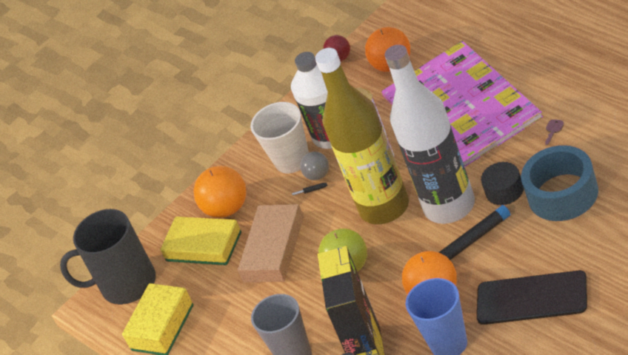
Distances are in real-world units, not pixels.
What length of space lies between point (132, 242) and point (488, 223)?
0.506m

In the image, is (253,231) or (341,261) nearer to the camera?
(341,261)

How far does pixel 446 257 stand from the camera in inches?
106.33

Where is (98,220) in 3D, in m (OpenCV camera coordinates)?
(-0.312, 0.061, 2.874)

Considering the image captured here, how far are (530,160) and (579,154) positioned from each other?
2.71 inches

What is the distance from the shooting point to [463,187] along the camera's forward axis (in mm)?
2785

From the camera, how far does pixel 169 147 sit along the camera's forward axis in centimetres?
413.7

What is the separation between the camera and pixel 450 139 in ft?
8.944

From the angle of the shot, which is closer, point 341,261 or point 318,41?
point 341,261

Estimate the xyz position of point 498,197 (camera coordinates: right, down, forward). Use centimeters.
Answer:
(25.9, 2.9, 279.7)

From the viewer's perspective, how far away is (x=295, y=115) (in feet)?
9.700

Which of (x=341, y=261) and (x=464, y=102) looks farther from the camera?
(x=464, y=102)

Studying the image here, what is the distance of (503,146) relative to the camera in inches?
113.62

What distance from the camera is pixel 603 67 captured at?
293.9 cm

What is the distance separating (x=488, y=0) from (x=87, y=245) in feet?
2.448

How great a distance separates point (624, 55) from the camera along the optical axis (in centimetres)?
294.4

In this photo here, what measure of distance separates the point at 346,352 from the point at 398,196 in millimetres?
314
